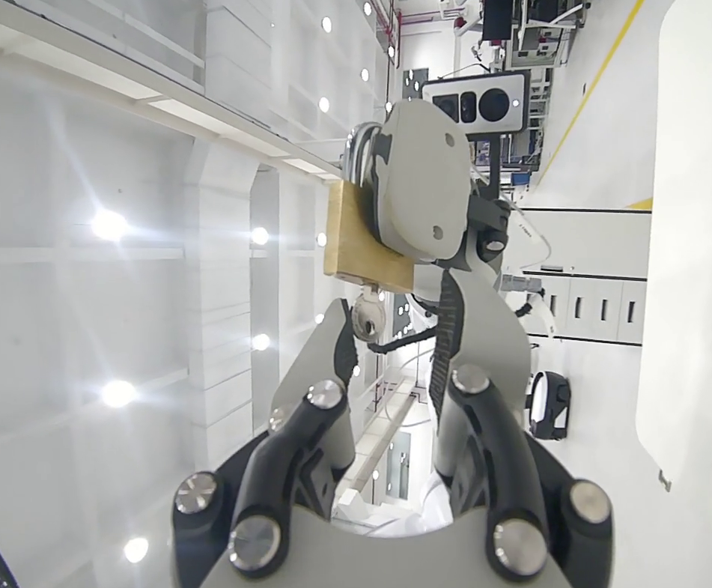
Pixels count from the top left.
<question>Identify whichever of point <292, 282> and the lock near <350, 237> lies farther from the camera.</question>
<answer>point <292, 282></answer>
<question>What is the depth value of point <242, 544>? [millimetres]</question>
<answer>around 69 mm</answer>
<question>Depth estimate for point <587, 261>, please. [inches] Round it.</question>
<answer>around 69 in</answer>
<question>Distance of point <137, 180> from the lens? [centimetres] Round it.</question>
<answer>around 357 cm</answer>
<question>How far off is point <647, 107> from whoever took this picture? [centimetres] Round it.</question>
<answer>around 213 cm</answer>
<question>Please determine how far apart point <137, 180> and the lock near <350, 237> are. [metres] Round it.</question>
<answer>around 4.17 m</answer>
